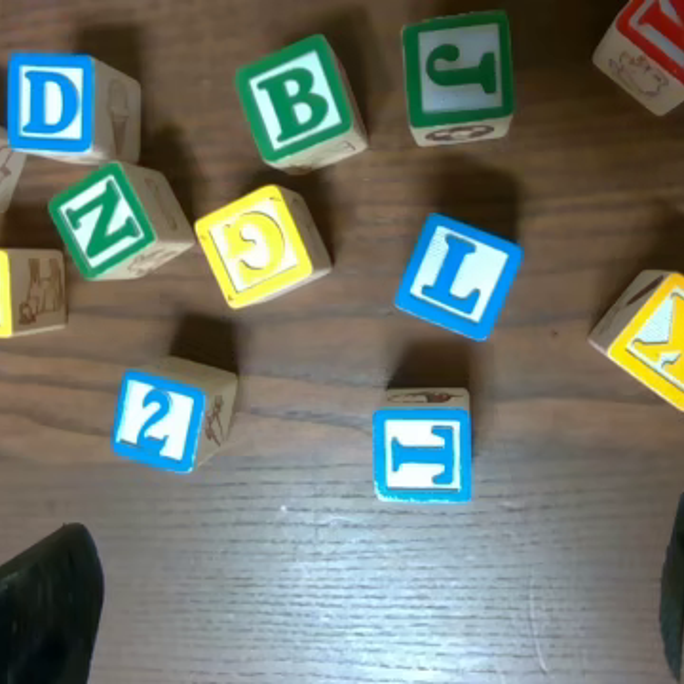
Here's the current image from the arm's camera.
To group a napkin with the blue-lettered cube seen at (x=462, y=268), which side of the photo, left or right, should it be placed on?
right
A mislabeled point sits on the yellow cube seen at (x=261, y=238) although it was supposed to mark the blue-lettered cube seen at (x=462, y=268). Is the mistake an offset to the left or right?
left
